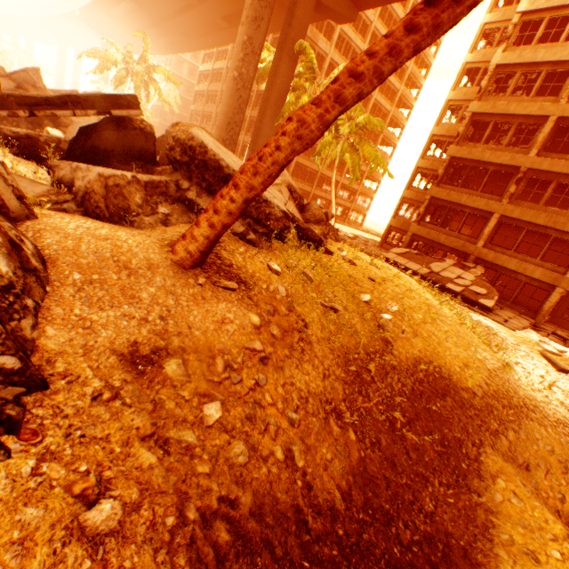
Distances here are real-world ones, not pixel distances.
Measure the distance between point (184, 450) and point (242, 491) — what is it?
73 cm

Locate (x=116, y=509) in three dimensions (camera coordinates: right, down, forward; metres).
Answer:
(-1.13, 1.52, 1.92)

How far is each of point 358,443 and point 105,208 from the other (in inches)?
218

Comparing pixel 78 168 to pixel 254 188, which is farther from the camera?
pixel 78 168

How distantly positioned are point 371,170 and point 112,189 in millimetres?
16990

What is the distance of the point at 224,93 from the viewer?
18.9 m

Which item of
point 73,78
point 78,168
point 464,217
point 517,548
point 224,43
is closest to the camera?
point 78,168

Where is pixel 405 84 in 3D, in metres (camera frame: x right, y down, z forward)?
(18.44, -30.32, 43.22)

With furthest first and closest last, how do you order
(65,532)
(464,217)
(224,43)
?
(224,43), (464,217), (65,532)

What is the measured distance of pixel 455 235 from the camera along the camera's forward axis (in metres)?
20.8

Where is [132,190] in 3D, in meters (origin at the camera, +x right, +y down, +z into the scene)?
(-2.62, -1.62, 4.92)

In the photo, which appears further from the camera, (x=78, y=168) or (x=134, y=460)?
(x=78, y=168)

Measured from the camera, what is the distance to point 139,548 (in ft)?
6.56

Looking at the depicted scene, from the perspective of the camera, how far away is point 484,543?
511 centimetres

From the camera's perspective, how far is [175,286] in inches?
154

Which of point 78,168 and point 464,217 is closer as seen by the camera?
point 78,168

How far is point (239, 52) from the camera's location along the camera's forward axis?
1783 cm

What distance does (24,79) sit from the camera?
1282cm

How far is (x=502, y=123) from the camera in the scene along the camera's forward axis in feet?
62.4

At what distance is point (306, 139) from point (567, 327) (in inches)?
1027

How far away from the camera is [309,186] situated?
40938 millimetres

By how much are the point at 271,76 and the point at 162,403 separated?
23240 mm

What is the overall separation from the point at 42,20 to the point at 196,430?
87.6 metres
